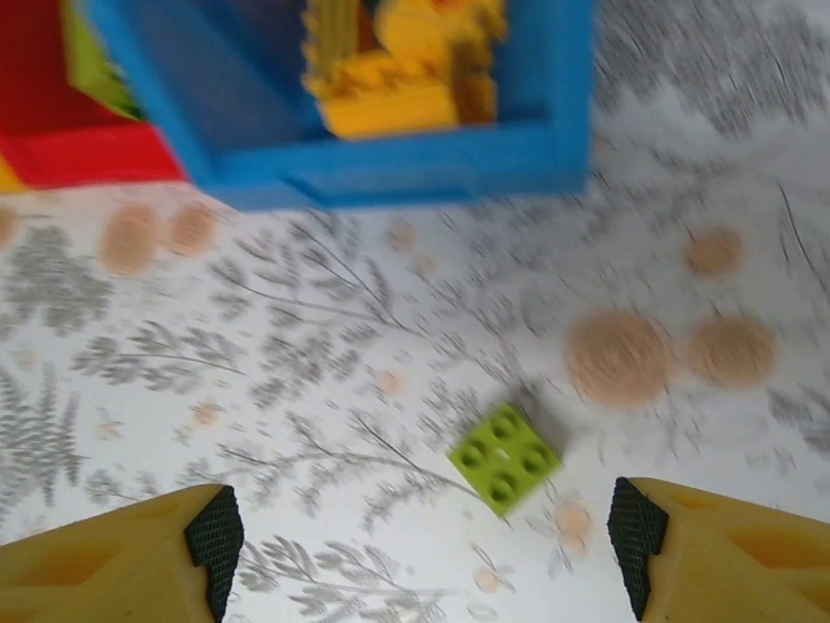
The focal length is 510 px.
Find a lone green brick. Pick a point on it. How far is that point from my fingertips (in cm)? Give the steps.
Where the fingertips would meet: pixel (425, 504), depth ≈ 9.3 cm
Lone green brick: pixel (506, 457), depth ≈ 18.7 cm
Ahead = object depth − fingertip depth = 18.7 − 9.3 = 9.4 cm
Right of the fingertips ≈ 3.1 cm
Down from the fingertips ≈ 1.9 cm
Total distance = √(ahead² + right² + down²) = √(9.4² + 3.1² + 1.9²) = 10.1 cm
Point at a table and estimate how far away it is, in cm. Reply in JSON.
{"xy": [298, 377], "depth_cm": 23.8}
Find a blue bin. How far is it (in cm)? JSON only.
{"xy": [389, 169], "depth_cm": 18.3}
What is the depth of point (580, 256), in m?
0.21
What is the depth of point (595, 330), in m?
0.20
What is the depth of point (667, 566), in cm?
7.5
